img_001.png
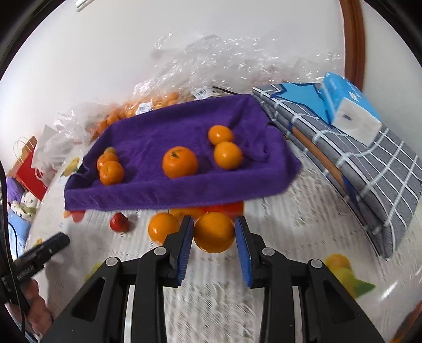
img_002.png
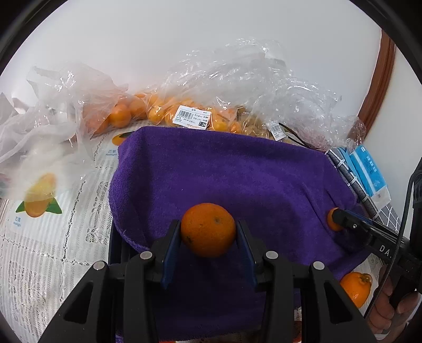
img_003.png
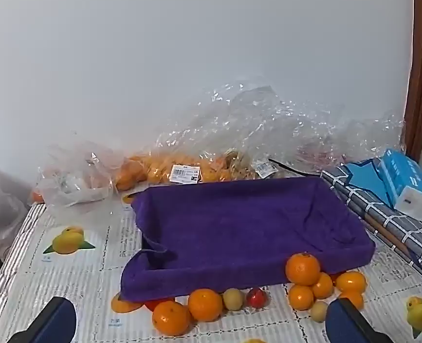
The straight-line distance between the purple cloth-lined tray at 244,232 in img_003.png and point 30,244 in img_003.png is 36.0 centimetres.
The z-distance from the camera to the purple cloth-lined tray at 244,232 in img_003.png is 45.6 centimetres.
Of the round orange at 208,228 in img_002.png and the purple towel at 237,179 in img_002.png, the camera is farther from the purple towel.
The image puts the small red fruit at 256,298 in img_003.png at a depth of 32.8 centimetres.
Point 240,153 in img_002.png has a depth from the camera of 22.1 centimetres.
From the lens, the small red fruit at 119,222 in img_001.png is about 15.7 centimetres away.
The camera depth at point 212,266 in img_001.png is 13.1 centimetres.
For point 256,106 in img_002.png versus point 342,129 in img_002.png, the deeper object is point 342,129 in img_002.png.
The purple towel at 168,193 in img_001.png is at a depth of 16.3 centimetres.
